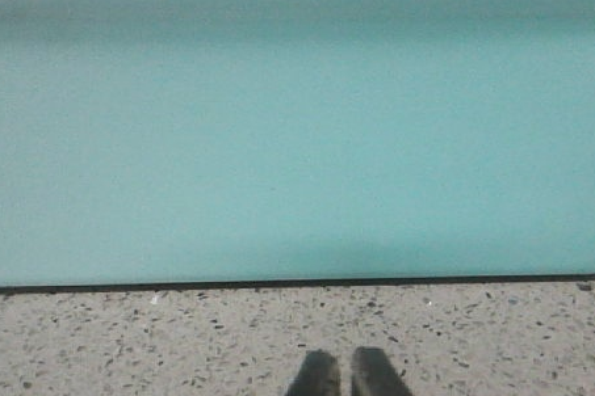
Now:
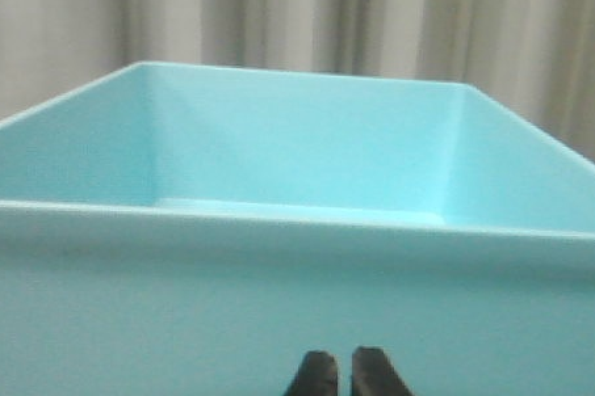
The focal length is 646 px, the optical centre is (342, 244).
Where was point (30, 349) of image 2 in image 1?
out of view
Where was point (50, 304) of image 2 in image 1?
[3, 82]
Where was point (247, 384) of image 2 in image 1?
[239, 167]
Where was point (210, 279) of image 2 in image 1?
[180, 39]
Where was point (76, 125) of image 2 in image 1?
out of view
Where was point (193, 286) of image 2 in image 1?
[162, 49]
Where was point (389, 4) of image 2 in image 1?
out of view
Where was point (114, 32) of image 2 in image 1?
out of view
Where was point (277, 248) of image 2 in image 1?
out of view
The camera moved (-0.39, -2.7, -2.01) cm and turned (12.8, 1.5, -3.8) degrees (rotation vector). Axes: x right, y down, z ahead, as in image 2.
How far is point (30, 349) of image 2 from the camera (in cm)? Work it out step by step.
Same point in image 1: out of view, so can't triangulate
Estimated depth ≈ 19.6 cm
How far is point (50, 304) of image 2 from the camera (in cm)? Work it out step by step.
Same point in image 1: (3, 82)
Lens distortion: small
Corrected for the turn = (3, 82) rotated by (-12.8, -1.5, 3.8) degrees = (0, 206)
Shift in y = 206 - 304 = -98 px
Pixels from centre = 206 - 244 = -38 px
Depth = (focal length · move down - pixels from centre · move ahead) / shift = (646 · (-2.7) - (-38) · (-2.01)) / (-98) = (-1744.2 - 76.38) / (-98) = -1820.58 / (-98) = 18.6 cm
